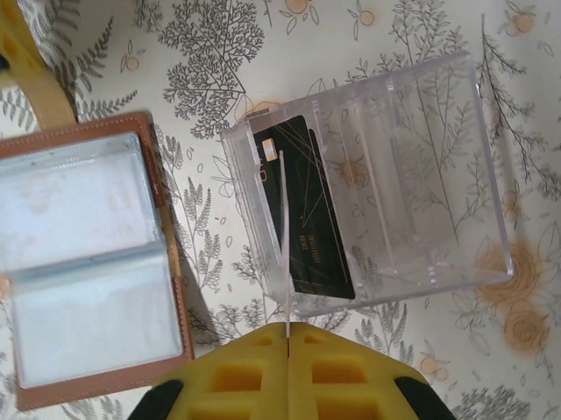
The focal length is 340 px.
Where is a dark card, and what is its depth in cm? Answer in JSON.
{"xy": [318, 262], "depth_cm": 17.7}
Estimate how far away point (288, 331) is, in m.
0.084
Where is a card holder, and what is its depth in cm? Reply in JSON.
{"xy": [90, 257], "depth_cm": 19.7}
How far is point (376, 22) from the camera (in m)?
0.200
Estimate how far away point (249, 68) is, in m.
0.201
